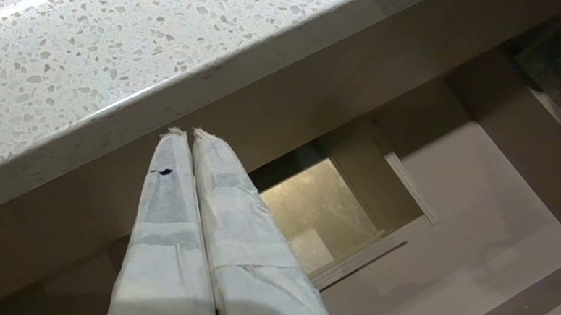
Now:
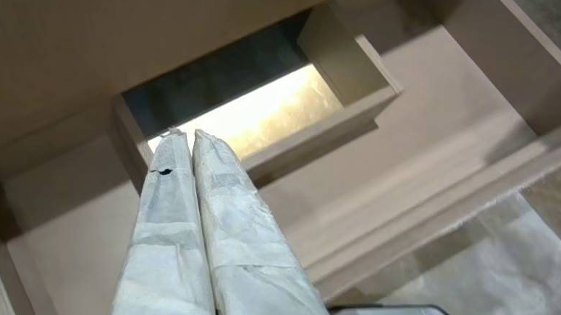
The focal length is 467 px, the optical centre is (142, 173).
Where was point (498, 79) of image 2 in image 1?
[544, 189]
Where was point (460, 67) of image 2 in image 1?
[499, 172]
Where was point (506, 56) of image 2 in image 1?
[555, 167]
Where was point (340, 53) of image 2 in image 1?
[366, 172]
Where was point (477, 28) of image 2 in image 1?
[520, 133]
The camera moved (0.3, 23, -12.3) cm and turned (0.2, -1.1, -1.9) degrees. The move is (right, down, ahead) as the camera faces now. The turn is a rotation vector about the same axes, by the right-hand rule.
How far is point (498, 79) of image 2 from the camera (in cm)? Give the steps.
Match in image 1: (544, 189)
Lens distortion: too large to triangulate
Depth by eye ≈ 86.5 cm
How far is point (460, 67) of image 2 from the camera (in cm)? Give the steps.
Match in image 1: (499, 172)
Lens distortion: too large to triangulate
Depth by eye ≈ 90.0 cm
